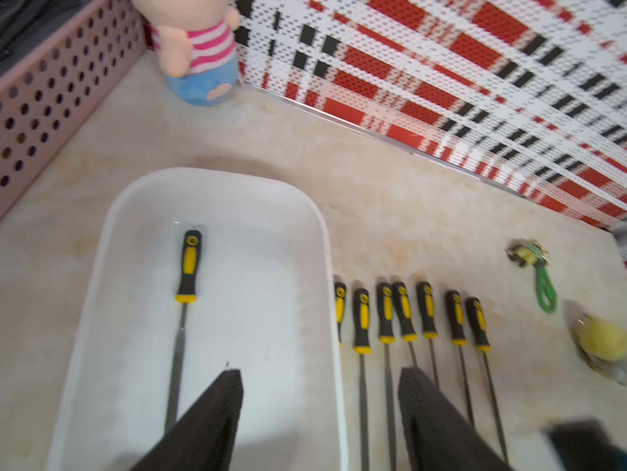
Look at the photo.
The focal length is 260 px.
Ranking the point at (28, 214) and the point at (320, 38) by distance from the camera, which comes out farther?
The point at (320, 38)
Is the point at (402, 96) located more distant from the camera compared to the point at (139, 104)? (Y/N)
Y
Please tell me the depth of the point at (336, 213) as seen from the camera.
334 millimeters
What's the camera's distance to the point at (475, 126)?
430 millimeters
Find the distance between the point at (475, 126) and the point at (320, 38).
284 millimeters
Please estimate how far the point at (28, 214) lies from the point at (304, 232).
232 millimeters
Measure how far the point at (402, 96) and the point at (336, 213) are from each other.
212 millimeters
